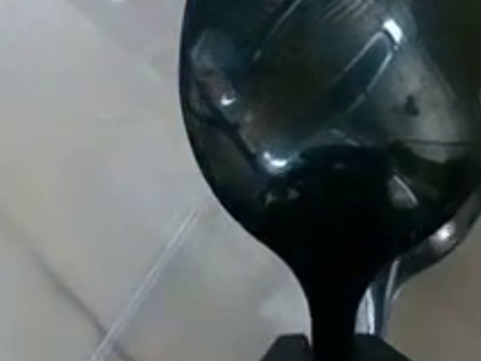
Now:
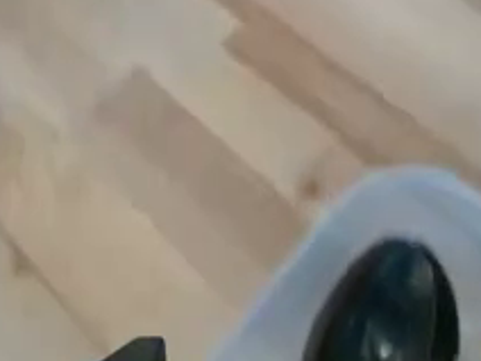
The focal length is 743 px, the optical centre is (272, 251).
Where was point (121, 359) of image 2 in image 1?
on the gripper
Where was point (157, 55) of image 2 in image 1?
out of view
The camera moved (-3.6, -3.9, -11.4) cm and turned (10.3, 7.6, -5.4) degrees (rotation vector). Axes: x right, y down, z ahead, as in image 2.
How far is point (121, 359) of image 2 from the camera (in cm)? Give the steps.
Same point in image 1: it moves with the camera, so can't triangulate
Depth: about 9.7 cm
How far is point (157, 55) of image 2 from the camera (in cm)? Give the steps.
Same point in image 1: out of view, so can't triangulate
Depth: about 31.3 cm
